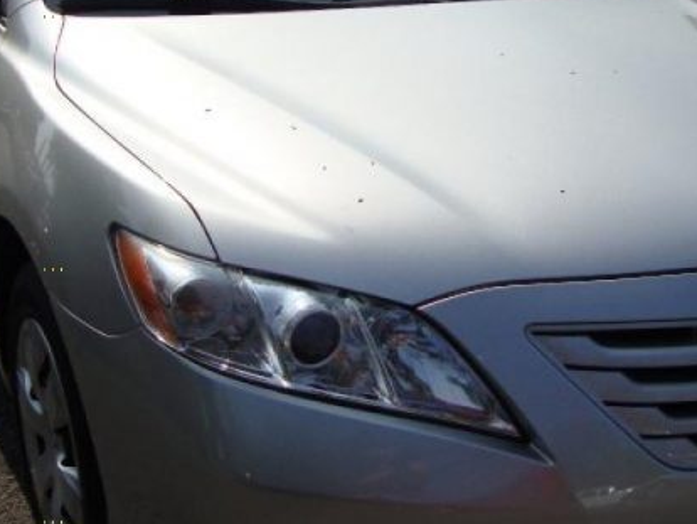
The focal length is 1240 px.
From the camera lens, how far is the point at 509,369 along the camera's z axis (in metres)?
1.79

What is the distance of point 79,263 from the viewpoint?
208 cm

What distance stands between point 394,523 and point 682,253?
0.60m

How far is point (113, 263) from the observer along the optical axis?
6.56ft

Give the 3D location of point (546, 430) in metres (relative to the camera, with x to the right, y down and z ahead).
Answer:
(0.28, 0.24, 1.78)

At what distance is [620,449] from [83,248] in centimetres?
93

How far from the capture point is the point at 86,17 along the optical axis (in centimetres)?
267

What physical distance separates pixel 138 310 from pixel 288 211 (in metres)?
0.28

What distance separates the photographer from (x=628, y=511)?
1.79 metres

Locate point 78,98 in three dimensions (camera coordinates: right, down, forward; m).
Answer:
(-0.51, -0.31, 2.36)

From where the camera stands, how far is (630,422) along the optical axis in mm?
1819

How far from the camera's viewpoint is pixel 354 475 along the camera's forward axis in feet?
5.81

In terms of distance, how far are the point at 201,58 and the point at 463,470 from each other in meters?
1.09

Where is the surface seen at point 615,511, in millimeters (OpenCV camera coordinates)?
(382, 355, 1788)

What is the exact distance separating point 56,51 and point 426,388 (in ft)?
3.92

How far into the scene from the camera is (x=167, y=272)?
191cm

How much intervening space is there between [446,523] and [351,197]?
20.5 inches

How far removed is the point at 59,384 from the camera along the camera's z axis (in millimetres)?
2259
